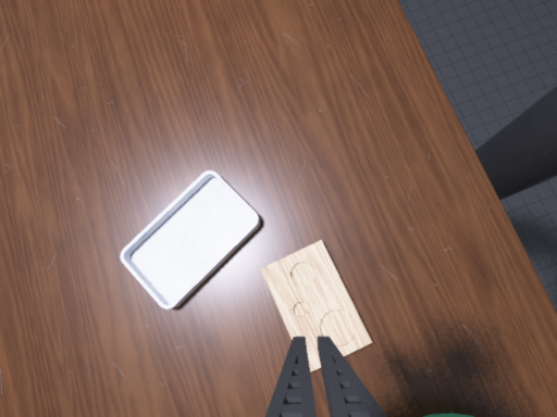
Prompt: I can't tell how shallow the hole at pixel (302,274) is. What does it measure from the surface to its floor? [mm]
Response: 3 mm

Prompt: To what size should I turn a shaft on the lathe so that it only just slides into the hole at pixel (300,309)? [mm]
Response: 13 mm

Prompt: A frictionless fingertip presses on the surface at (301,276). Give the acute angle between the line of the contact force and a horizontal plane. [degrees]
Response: 90°

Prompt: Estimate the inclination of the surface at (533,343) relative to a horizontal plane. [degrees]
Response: 0°

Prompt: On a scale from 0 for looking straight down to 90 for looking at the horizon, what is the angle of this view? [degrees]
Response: 12°

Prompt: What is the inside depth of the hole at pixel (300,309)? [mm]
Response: 4 mm

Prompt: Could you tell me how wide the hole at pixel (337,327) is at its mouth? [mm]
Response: 33 mm

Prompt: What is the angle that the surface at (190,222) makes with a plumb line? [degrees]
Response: 90°

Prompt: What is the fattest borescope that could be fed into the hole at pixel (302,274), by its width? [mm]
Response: 23 mm

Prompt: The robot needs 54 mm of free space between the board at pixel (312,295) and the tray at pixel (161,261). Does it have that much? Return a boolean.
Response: false

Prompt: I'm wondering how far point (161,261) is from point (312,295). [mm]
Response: 154 mm

